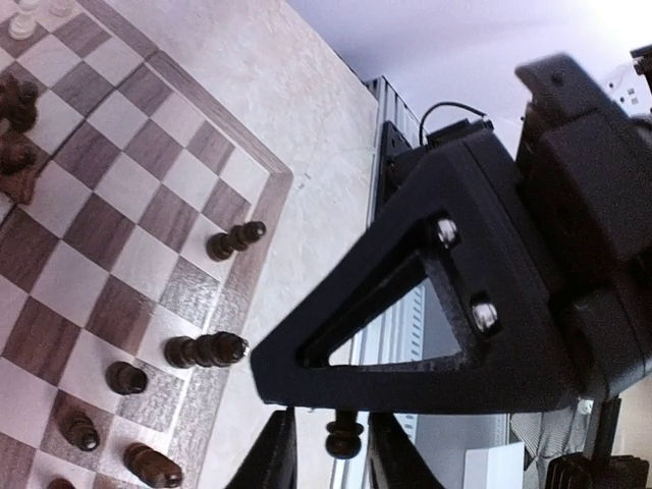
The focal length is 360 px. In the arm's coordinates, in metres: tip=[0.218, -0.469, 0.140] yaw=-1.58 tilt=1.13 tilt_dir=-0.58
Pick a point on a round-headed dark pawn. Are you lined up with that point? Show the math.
Round-headed dark pawn: at (342, 442)
Going straight down, the gripper lands at: (331, 423)
Error right in the picture ≈ -0.001 m
Error up in the picture ≈ -0.006 m
Picture right, in the arm's axes = (cos(yaw), sin(yaw)) = (cos(-1.58), sin(-1.58)) = (-0.009, -1.000)
Picture up, in the arm's axes = (-sin(yaw), cos(yaw)) = (1.000, -0.009)
Move = error right × picture right + error up × picture up = -0.001 × (-0.009, -1.000) + (-0.006) × (1.000, -0.009) = (-0.006, 0.001) m
New position = tip + move = (0.218, -0.469) + (-0.006, 0.001) = (0.212, -0.468) m
Length of the move = √((-0.006)² + 0.001²) = 0.006 m
Lined up (within 0.02 m)? 0.006 < 0.02, so yes
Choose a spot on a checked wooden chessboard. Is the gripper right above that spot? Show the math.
Checked wooden chessboard: at (150, 168)
Going straight down, the gripper lands at: (331, 423)
Error right in the picture ≈ -0.033 m
Error up in the picture ≈ 0.124 m
Picture right, in the arm's axes = (cos(yaw), sin(yaw)) = (cos(-1.58), sin(-1.58)) = (-0.009, -1.000)
Picture up, in the arm's axes = (-sin(yaw), cos(yaw)) = (1.000, -0.009)
Move = error right × picture right + error up × picture up = -0.033 × (-0.009, -1.000) + 0.124 × (1.000, -0.009) = (0.124, 0.032) m
New position = tip + move = (0.218, -0.469) + (0.124, 0.032) = (0.342, -0.437) m
Length of the move = √(0.124² + 0.032²) = 0.128 m
Lined up (within 0.02 m)? 0.128 ≥ 0.02, so no
